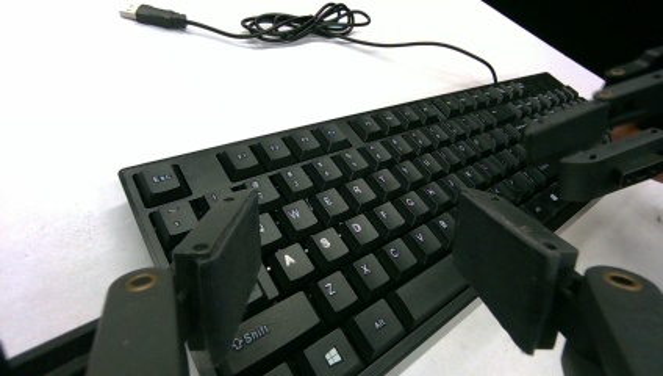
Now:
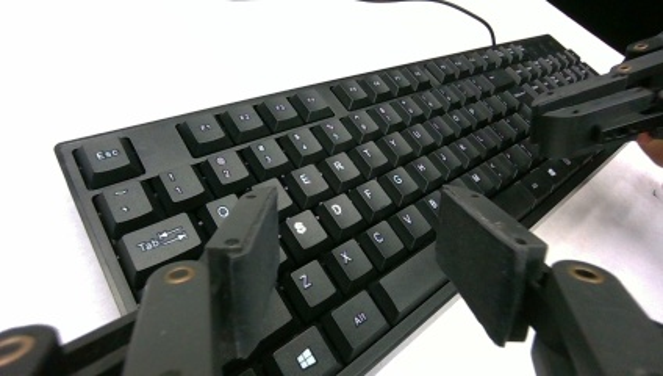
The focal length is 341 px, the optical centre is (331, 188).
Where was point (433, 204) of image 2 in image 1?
[443, 224]
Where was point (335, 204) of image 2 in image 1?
[355, 223]
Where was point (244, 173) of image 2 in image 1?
[276, 195]
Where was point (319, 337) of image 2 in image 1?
[344, 338]
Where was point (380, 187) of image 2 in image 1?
[395, 208]
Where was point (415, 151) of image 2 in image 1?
[425, 177]
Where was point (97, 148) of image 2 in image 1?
[154, 173]
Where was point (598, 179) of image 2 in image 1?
[600, 205]
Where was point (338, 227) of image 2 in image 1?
[358, 243]
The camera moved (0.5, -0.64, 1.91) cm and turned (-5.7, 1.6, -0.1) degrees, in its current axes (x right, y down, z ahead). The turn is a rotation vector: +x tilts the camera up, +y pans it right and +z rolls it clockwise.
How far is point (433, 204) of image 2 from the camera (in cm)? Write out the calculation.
Same point in image 1: (443, 224)
Lens distortion: small
Corrected for the turn = (443, 224) rotated by (5.7, -1.6, 0.1) degrees = (432, 190)
Parallax in y = 190 − 204 = -14 px
Pixels from centre = 190 − 188 = 2 px
Depth = (focal length × move down − pixels from centre × move ahead) ÷ parallax = (341 × (-0.64) − 2 × 1.91) ÷ (-14) = (-218.24 − 3.82) ÷ (-14) = -222.06 ÷ (-14) = 15.9 cm
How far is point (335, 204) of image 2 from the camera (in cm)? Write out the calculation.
Same point in image 1: (355, 223)
Lens distortion: small
Corrected for the turn = (355, 223) rotated by (5.7, -1.6, 0.1) degrees = (345, 189)
Parallax in y = 189 − 204 = -15 px
Pixels from centre = 189 − 188 = 1 px
Depth = (focal length × move down − pixels from centre × move ahead) ÷ parallax = (341 × (-0.64) − 1 × 1.91) ÷ (-15) = (-218.24 − 1.91) ÷ (-15) = -220.15 ÷ (-15) = 14.7 cm
